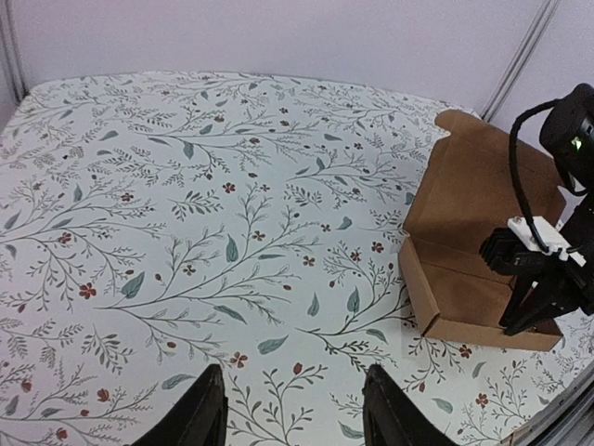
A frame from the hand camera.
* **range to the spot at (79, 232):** 0.30 m
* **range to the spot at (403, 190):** 0.46 m
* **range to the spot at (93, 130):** 0.40 m
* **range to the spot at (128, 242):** 0.31 m
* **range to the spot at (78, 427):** 0.18 m
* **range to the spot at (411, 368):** 0.29 m
